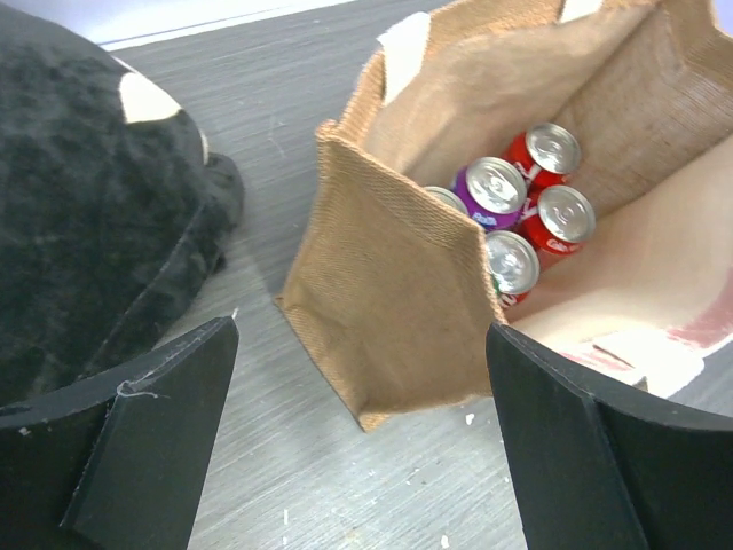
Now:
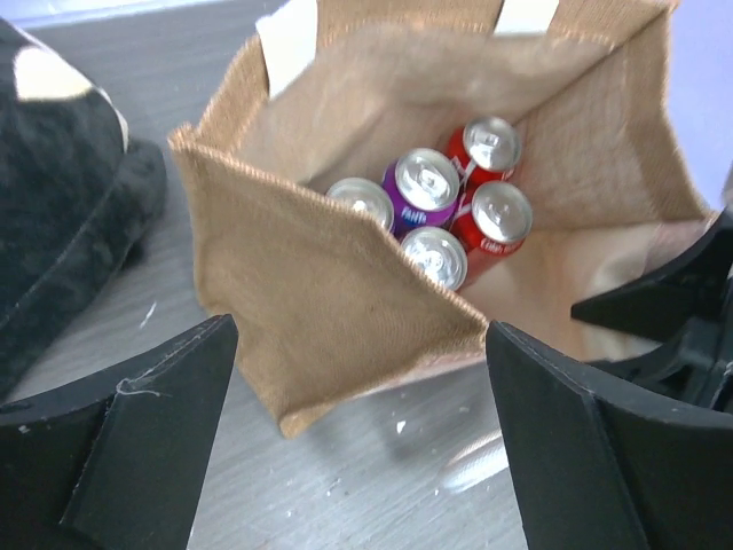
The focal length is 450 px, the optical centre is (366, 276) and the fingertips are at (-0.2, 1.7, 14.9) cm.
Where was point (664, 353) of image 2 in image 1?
out of view
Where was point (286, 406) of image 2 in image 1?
[365, 401]
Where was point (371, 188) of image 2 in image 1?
[444, 193]
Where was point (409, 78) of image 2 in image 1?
[480, 84]
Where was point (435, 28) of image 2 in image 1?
[511, 31]
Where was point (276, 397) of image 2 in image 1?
[355, 393]
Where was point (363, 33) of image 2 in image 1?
[454, 47]
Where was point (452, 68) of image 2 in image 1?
[518, 65]
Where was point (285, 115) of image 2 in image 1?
[389, 120]
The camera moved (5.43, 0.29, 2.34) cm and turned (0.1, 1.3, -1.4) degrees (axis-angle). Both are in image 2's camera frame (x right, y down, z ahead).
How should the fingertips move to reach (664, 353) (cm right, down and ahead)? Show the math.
In image 1: out of view, so can't triangulate
Depth ≈ 19.7 cm
Right of the camera ≈ 13.3 cm
Down from the camera ≈ 3.4 cm
Offset = (right, down, depth) - fingertips = (13.3, 3.4, 19.7) - (-0.2, 1.7, 14.9) = (13.5, 1.7, 4.8) cm
Between the fingers? no
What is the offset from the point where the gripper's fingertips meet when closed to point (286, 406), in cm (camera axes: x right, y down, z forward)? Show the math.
In image 1: (365, 401)
Lens distortion: small
With the camera's turn undone = (365, 401) rotated by (-0.1, -1.3, 1.4) degrees = (352, 402)
Parallax in x = 352 - 286 = 66 px
Pixels from centre = 352 - 366 = -14 px
Depth = (focal length * move right - pixels from centre * move ahead) / parallax = (450 * 5.43 - (-14) * 2.34) / 66 = (2443.5 - (-32.76)) / 66 = 2476.26 / 66 = 37.5 cm
Right of the camera = (x - centre x) * depth / focal length = (286 - 366) * 37.5 / 450 = -6.7 cm
Down from the camera = (y - centre y) * depth / focal length = (406 - 276) * 37.5 / 450 = 10.8 cm
Offset = (right, down, depth) - fingertips = (-6.7, 10.8, 37.5) - (-0.2, 1.7, 14.9) = (-6.5, 9.1, 22.6) cm
Between the fingers? no
